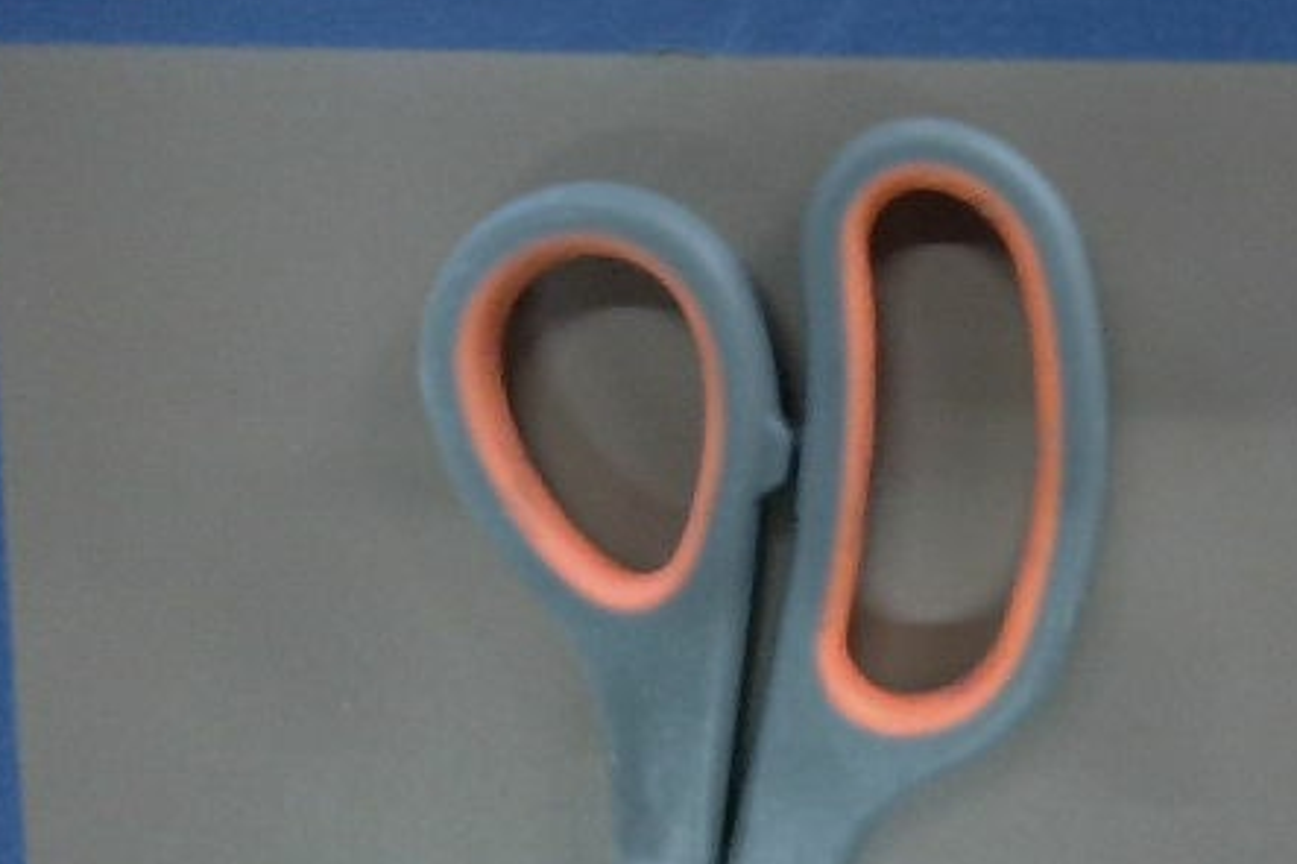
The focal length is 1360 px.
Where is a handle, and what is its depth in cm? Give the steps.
Position in the image: (841, 745)
Edge pixels: (794, 563), (1078, 599)
Size in the image = sqrt((1078 - 794)^2 + (599 - 563)^2) = 286 px
Real size ≈ 3.4 cm
Distance from the camera = focal length * real size / size in the image = 1360 * 3.4 / 286 = 16.2 cm
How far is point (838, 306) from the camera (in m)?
0.158
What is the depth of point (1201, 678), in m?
0.163
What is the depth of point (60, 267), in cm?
16.7
